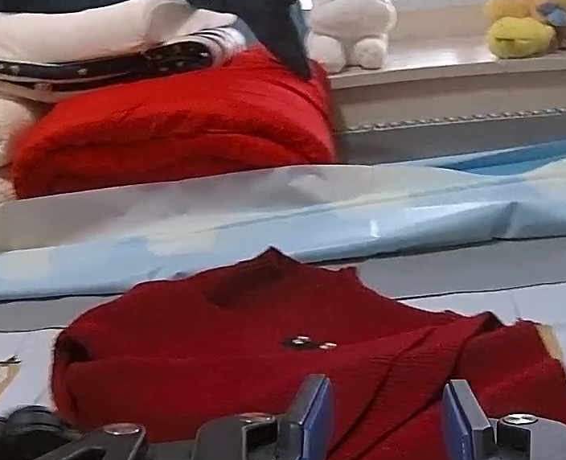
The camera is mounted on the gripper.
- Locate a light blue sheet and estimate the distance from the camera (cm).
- (395,202), 88.1 cm
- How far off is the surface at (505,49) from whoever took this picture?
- Seen from the camera, the surface at (505,49) lies at a depth of 129.8 cm.
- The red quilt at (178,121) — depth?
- In camera coordinates, the red quilt at (178,121) has a depth of 93.5 cm.
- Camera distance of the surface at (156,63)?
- From the viewpoint of this photo, the surface at (156,63) is 106.3 cm away.
